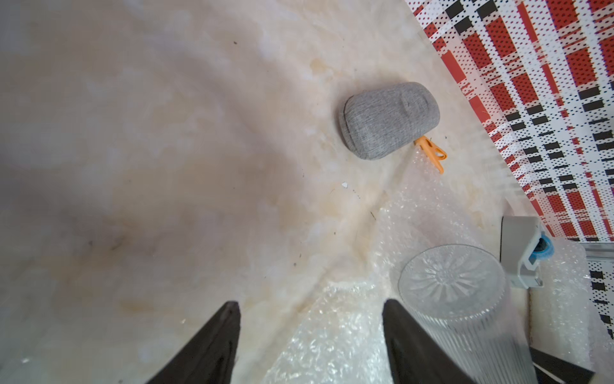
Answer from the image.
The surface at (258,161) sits 162 millimetres from the camera.
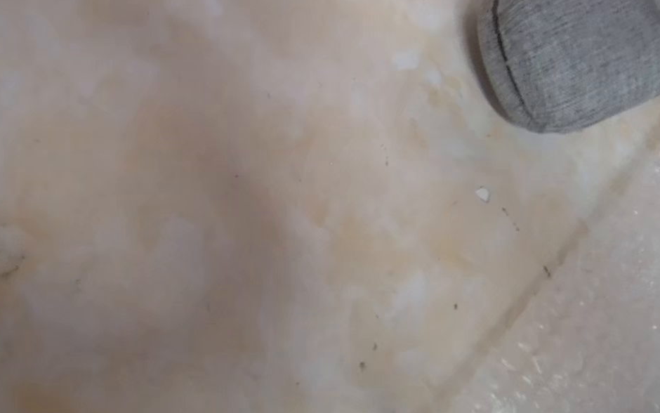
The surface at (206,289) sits 130 millimetres from the camera.
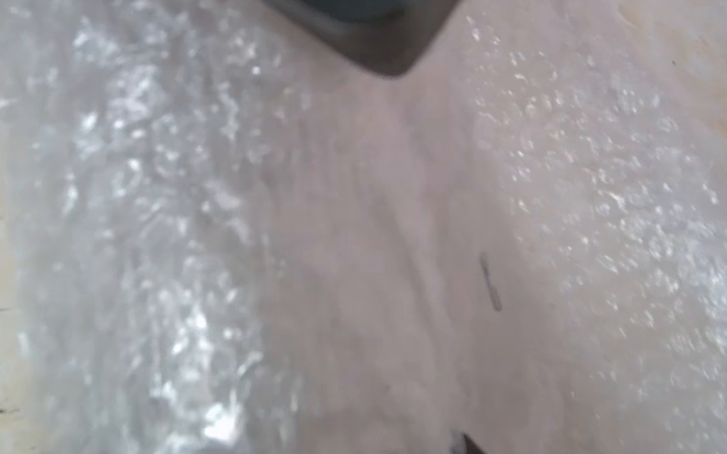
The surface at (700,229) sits 234 millimetres from the camera.
